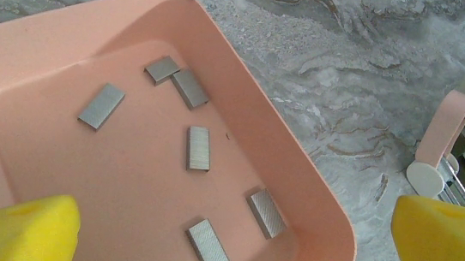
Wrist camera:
The left/right gap between the gripper fingers and the salmon tray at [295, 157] measures 3.3 cm right.
In the gripper's forward direction, the gap from the tips to the salmon tray measures 7.9 cm.
